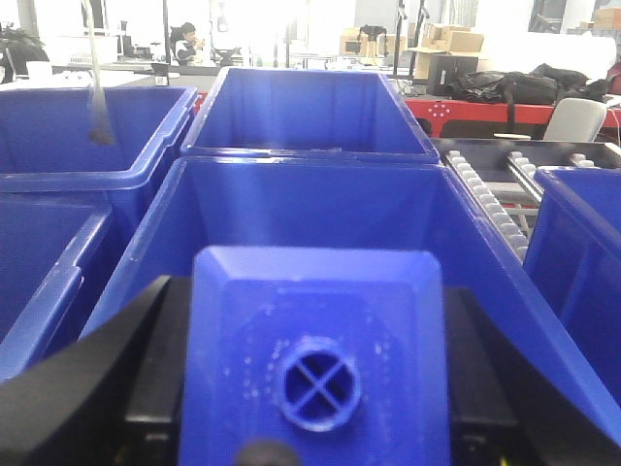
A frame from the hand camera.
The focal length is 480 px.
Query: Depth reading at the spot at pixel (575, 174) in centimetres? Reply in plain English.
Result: That's 63.1 centimeters.
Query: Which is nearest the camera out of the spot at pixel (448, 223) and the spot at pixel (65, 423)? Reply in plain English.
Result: Closer: the spot at pixel (65, 423)
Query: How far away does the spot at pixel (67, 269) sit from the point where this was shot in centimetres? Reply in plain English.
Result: Around 40.1 centimeters.
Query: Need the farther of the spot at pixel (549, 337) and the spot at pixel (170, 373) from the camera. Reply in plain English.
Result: The spot at pixel (549, 337) is farther.
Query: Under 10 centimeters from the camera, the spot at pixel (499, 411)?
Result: yes
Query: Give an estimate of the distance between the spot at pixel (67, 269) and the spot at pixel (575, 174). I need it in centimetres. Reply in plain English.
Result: 60.6 centimeters or so.
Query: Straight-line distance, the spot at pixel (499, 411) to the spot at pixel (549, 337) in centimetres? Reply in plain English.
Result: My estimate is 32.5 centimeters.
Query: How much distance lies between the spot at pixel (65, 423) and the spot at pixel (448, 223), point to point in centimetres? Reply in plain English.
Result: The distance is about 54.1 centimeters.
